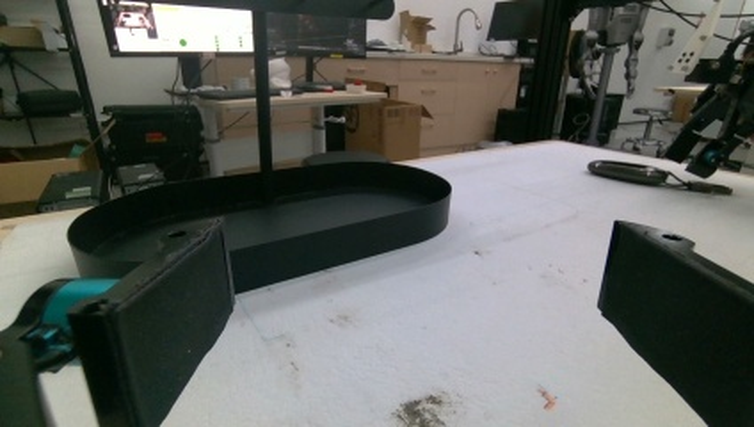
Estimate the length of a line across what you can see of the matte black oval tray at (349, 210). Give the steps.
Actual span ≈ 26.0 cm
Edges: (73, 253), (449, 208)
Span in the image = √((449 - 73)² + (253 - 208)²) = 379 px
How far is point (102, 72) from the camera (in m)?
2.416
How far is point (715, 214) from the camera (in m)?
0.388
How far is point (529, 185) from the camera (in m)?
0.466
